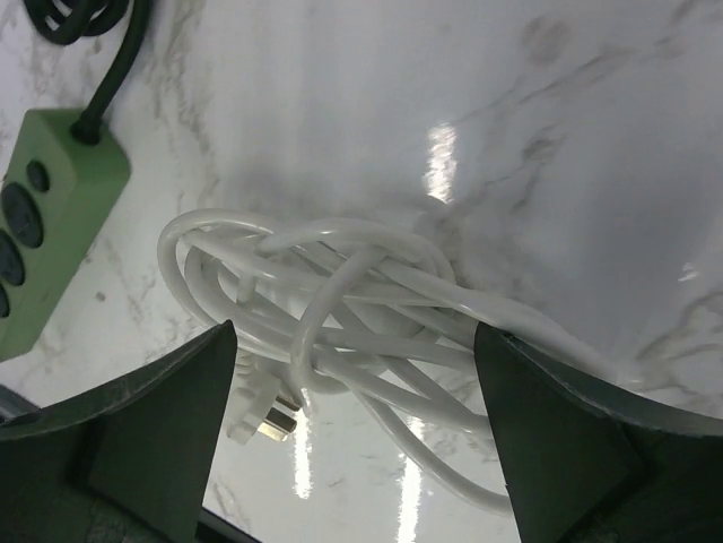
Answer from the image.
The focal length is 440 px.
<question>Align with the teal power strip: left or right? Reply in plain English.</question>
<answer>For the teal power strip, it's left.</answer>
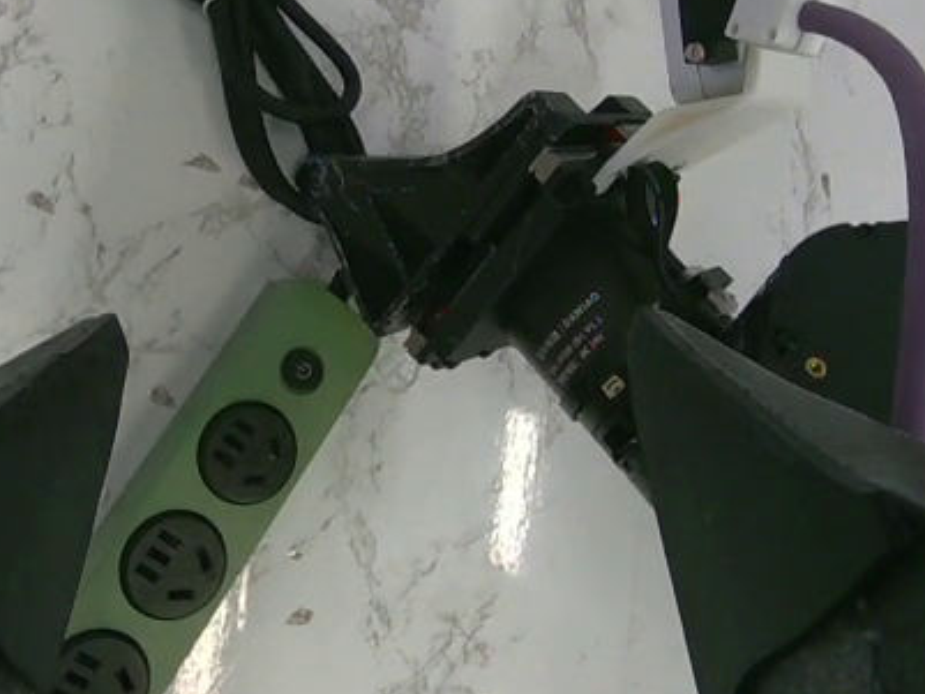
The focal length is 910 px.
<question>Align with the power strip near (187, 522): left or right? Reply in plain English.</question>
<answer>For the power strip near (187, 522), it's left.</answer>
